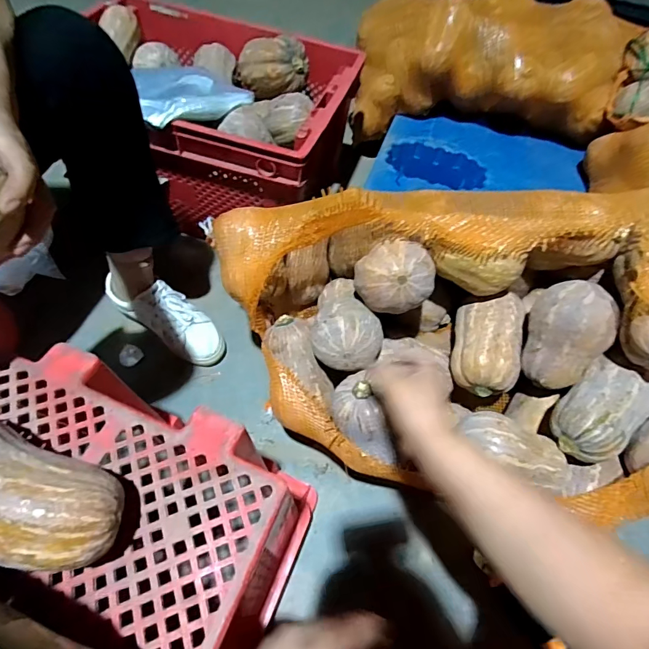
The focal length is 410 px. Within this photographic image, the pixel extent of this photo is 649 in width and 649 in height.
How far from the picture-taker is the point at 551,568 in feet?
0.959

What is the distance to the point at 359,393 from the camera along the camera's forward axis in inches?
21.21

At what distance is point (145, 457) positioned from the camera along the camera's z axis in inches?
15.96

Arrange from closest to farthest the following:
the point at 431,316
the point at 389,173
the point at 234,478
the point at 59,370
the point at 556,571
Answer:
the point at 556,571, the point at 234,478, the point at 59,370, the point at 431,316, the point at 389,173

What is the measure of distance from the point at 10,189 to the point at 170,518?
12.15 inches

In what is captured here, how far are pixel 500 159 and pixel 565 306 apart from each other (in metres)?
0.651

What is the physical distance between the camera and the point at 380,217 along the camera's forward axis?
19.83 inches

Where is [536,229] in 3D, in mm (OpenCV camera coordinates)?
(279, -124, 541)

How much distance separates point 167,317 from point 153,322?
0.029m

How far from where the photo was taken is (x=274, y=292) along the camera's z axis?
61.7 cm

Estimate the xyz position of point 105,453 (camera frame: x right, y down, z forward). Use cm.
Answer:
(-21.5, 12.7, 40.4)

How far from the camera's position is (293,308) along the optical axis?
0.711 m

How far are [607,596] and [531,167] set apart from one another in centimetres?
105.0

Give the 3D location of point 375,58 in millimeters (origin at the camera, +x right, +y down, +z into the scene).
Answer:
(131, -678, 1049)

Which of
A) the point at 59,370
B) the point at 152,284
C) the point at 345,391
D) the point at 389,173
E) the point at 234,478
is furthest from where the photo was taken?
the point at 389,173

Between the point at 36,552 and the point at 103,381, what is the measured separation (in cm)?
19.5

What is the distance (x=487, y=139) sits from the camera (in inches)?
42.39

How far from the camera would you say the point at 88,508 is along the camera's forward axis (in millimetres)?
314

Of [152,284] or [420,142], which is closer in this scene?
[152,284]

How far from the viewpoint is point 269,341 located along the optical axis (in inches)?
23.86

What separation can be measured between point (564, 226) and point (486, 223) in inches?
3.69

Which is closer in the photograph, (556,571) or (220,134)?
(556,571)

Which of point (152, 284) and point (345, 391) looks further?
point (152, 284)
